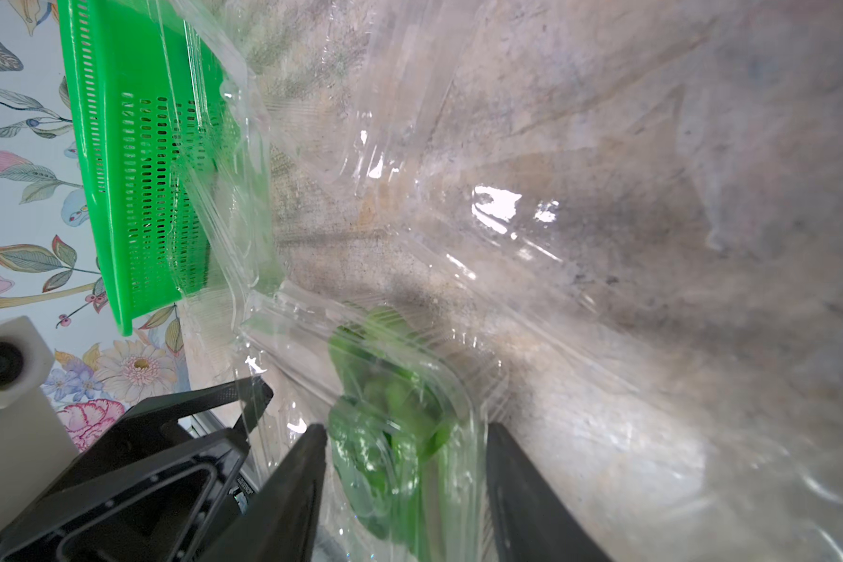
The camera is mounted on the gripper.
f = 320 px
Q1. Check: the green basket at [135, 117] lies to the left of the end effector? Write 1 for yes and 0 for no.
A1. 1

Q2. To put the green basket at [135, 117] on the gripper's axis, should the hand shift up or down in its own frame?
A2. up

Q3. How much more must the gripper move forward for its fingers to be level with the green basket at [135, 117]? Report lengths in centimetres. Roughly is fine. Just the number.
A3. 23

